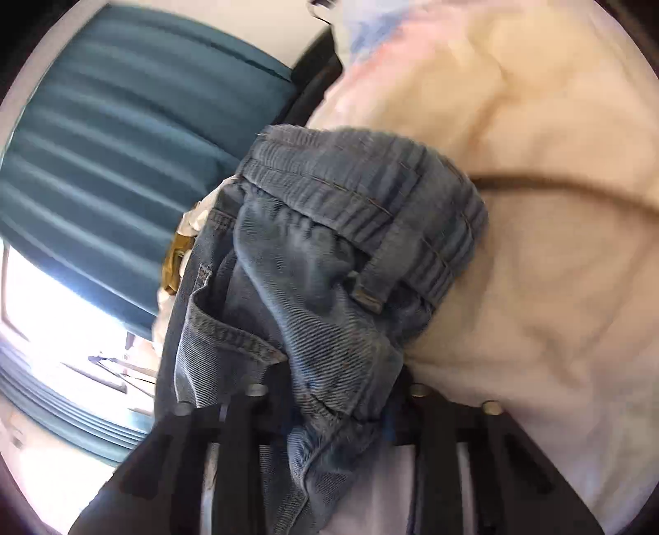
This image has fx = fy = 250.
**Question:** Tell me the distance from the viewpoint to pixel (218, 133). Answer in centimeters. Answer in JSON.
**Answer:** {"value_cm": 104.0}

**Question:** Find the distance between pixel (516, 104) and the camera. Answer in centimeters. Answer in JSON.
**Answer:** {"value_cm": 8.1}

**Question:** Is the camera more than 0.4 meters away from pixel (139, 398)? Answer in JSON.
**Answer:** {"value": true}

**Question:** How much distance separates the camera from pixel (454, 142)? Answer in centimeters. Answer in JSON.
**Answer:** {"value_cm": 10.6}

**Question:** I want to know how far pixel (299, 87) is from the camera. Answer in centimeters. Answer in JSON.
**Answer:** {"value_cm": 111.8}

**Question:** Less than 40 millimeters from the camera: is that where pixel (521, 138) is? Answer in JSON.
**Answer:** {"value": false}

